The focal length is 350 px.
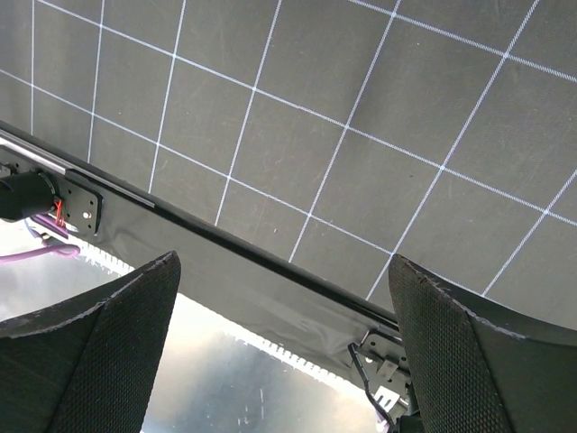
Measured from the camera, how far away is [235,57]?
38.0 cm

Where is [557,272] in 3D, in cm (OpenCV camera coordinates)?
(26.8, 5.7, 34.9)

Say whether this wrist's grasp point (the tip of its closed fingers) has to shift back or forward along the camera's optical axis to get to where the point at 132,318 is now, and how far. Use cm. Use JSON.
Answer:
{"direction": "back", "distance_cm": 4.8}

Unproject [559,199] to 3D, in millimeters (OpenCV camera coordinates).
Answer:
(253, -15, 328)

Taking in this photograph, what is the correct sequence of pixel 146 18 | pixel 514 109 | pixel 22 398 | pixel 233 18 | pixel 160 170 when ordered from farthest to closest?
1. pixel 160 170
2. pixel 146 18
3. pixel 233 18
4. pixel 514 109
5. pixel 22 398

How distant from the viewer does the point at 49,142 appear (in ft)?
1.66

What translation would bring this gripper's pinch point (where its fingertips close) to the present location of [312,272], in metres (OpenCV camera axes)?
(0.031, 0.052, 0.290)

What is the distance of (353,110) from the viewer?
1.179 ft

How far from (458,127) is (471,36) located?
0.08 metres

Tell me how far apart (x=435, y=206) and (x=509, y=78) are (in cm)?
13.3

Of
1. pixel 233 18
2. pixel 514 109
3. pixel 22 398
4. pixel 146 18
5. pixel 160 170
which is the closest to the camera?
pixel 22 398

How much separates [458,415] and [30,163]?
24.31 inches

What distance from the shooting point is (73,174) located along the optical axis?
1.658 feet

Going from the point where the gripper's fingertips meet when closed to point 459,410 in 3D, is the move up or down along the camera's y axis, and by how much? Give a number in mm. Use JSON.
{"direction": "down", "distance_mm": 30}

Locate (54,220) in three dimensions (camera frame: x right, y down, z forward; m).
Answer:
(-0.370, 0.007, 0.550)

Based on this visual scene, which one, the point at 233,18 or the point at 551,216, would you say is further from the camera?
the point at 233,18

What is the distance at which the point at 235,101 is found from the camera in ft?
1.30

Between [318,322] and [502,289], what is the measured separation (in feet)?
0.71

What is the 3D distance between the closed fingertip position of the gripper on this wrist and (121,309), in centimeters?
6.9

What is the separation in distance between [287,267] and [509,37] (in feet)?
1.07

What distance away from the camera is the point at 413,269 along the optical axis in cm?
12.2

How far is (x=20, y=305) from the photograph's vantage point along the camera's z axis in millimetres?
660

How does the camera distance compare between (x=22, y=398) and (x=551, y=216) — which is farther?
(x=551, y=216)

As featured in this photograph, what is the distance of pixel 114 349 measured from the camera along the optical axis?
9.3cm

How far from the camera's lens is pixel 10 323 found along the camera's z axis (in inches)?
2.92

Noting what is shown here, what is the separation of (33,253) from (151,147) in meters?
0.30

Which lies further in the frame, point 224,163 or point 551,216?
point 224,163
